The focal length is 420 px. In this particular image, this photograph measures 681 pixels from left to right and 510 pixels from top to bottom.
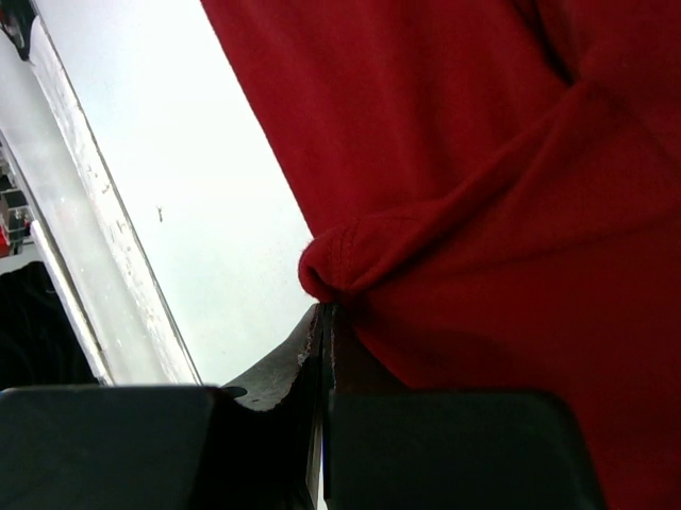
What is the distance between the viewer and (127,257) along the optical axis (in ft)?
1.35

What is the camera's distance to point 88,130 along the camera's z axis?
1.230ft

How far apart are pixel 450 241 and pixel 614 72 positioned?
5.8 cm

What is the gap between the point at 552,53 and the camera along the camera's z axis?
98mm

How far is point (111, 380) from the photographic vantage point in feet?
2.52

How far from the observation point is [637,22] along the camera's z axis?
8.1 centimetres

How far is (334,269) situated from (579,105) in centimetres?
8.8

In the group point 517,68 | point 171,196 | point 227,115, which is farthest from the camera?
point 171,196

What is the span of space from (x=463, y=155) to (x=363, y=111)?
4.2cm

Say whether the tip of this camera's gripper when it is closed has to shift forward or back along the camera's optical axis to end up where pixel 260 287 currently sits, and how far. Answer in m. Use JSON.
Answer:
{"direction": "forward", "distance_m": 0.098}

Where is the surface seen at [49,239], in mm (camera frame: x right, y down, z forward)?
(-531, -34, 753)

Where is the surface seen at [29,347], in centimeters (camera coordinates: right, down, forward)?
(-70.1, 20.1, 92.9)

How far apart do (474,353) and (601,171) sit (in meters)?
0.07

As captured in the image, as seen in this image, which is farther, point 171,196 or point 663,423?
point 171,196

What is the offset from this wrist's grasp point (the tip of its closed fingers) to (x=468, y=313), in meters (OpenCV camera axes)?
(0.045, -0.002, -0.018)

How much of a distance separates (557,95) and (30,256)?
1244 millimetres

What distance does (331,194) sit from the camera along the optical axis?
0.17 metres

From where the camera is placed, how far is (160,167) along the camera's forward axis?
29.4 centimetres

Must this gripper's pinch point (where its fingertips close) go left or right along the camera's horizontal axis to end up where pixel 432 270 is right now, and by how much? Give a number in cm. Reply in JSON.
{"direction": "right", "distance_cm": 3.4}

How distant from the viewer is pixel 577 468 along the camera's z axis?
3.0 centimetres

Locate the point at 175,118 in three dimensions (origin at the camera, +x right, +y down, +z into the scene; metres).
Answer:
(-0.102, -0.085, 0.254)

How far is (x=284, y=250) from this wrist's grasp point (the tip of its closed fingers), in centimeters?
7.5

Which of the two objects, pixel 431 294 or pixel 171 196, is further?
pixel 171 196

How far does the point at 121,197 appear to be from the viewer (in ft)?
1.23

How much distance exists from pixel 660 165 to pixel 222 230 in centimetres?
21.9

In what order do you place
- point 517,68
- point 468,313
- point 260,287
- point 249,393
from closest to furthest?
point 249,393, point 517,68, point 468,313, point 260,287
